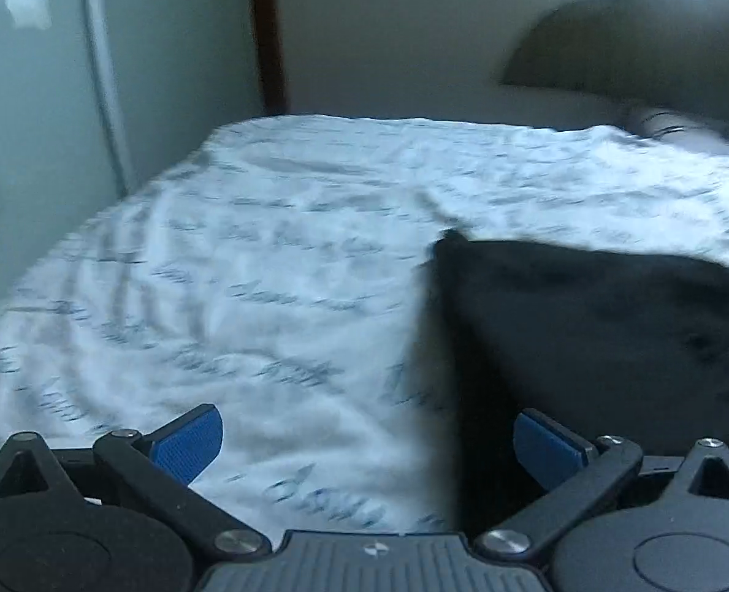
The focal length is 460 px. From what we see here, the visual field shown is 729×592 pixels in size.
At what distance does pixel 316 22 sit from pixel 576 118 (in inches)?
35.60

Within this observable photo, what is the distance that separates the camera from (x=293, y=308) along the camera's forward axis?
0.926 ft

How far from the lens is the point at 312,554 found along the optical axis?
58mm

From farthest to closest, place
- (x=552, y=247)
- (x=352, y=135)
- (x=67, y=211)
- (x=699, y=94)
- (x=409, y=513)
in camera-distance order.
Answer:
(x=699, y=94) > (x=67, y=211) > (x=352, y=135) > (x=552, y=247) > (x=409, y=513)

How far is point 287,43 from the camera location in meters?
1.390

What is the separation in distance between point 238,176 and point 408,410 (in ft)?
1.174

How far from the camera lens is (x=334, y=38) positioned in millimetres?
1352

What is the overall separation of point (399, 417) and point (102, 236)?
0.328 m

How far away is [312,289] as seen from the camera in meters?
0.300

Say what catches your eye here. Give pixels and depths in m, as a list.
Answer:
- black pants (625,345): 0.210 m
- white sheet (233,271): 0.319 m

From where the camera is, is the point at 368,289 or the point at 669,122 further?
the point at 669,122

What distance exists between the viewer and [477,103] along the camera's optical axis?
1.346 meters

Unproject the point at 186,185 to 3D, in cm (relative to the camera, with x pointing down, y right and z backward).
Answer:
(-12.1, -19.3, -46.1)

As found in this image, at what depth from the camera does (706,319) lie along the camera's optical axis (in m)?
0.219

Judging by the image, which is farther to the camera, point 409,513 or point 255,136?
point 255,136

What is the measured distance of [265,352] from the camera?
24.9 cm

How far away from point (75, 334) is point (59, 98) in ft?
2.086

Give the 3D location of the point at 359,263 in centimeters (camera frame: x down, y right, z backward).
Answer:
(-2.3, -0.4, -32.4)
